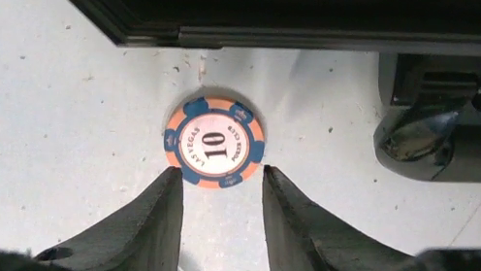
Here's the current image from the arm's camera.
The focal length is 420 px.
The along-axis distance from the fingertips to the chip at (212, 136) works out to 0.9 inches.
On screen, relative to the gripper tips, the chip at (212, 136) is higher.
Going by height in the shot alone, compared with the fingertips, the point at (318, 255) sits lower.
